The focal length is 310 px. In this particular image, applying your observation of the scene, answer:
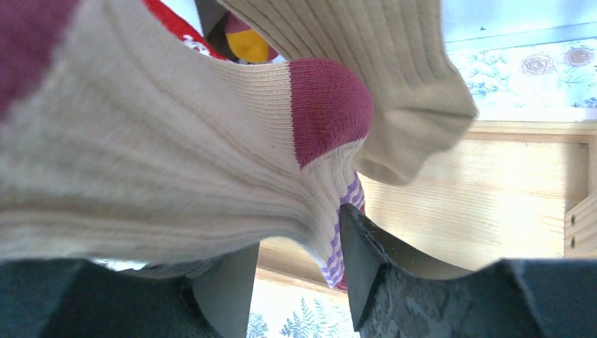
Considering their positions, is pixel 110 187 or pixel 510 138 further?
pixel 510 138

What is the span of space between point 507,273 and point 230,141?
96mm

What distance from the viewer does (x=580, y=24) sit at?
14.21 inches

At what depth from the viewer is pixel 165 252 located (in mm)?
90

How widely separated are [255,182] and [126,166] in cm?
5.0

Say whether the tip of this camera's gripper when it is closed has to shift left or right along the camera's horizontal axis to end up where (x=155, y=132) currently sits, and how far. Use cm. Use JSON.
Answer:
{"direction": "left", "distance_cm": 4.2}

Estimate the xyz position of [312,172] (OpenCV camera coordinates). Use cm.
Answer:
(0.6, 0.0, 15.1)

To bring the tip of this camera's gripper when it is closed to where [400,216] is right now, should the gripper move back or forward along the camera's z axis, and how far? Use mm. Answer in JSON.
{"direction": "forward", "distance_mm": 218}

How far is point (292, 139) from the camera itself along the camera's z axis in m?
0.143

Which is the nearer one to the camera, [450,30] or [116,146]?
[116,146]

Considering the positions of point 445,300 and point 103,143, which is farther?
point 103,143

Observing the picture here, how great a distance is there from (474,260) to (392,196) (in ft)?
0.367

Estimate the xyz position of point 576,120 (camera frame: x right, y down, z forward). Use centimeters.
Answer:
(26.3, -5.0, 28.7)

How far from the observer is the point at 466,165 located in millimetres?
356

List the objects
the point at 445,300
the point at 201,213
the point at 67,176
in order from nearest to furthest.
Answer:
the point at 445,300
the point at 67,176
the point at 201,213

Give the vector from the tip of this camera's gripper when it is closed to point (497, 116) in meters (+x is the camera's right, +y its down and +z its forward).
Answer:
(0.206, -0.077, 0.167)

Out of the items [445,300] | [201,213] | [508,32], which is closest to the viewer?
[445,300]

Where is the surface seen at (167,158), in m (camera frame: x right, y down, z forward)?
(-0.041, -0.004, 0.092)

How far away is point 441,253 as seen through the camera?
33.4cm

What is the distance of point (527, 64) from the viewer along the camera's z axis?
375 mm

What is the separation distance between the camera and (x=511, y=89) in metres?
0.373

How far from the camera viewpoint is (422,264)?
7.9 centimetres

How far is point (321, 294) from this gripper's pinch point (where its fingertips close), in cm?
26.6

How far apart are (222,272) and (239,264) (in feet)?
0.063

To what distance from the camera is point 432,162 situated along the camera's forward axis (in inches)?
14.69

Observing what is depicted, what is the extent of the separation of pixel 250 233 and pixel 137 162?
0.045 m

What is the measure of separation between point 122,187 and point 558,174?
39.5cm
